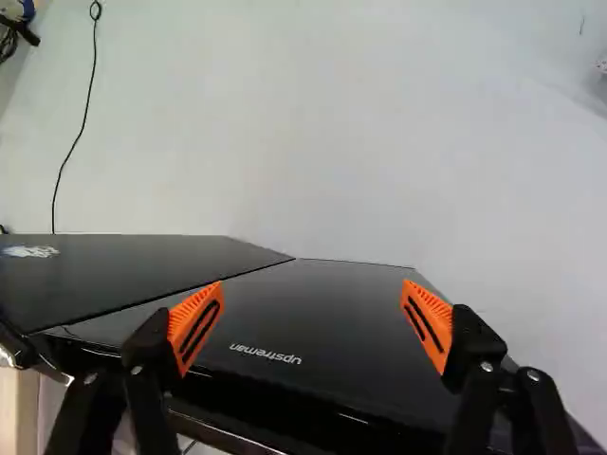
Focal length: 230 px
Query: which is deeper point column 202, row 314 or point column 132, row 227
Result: point column 132, row 227
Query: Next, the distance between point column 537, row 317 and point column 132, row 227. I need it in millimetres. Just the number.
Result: 1892
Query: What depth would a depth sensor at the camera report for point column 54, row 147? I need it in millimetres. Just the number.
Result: 1510
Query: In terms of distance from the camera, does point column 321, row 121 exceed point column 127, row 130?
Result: no
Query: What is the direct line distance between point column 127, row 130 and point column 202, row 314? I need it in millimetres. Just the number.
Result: 1658
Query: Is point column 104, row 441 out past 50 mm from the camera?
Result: yes
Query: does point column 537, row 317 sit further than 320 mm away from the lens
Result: yes
